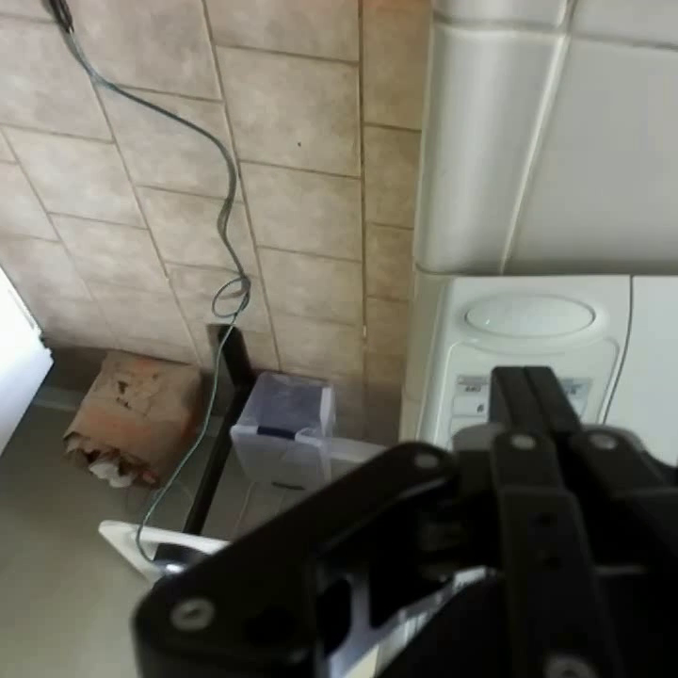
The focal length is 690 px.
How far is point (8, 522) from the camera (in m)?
2.40
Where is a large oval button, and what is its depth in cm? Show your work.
Location: (515, 314)
Edges: (465, 315), (594, 315)
Size in pixels = 594 − 465 = 129 px
Real size ≈ 6.4 cm
Depth = focal length × real size / size in pixels = 690 × 6.4 / 129 = 34.2 cm
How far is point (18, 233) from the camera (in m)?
2.07
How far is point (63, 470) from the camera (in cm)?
251.9
